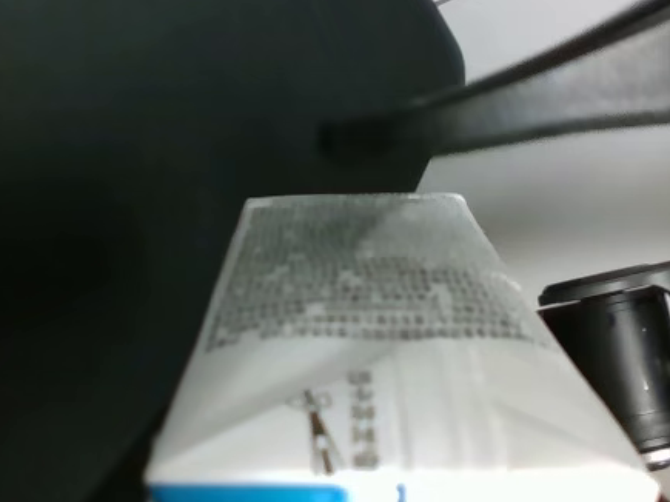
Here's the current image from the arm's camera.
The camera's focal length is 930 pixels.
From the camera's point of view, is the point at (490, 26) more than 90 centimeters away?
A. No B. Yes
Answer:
A. No
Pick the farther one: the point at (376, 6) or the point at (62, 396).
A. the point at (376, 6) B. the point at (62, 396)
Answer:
A. the point at (376, 6)
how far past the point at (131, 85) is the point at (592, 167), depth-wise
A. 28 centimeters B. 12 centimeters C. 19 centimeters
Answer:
A. 28 centimeters
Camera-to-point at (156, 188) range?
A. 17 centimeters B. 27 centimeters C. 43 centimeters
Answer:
C. 43 centimeters
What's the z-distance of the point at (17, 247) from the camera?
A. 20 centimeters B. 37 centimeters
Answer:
B. 37 centimeters
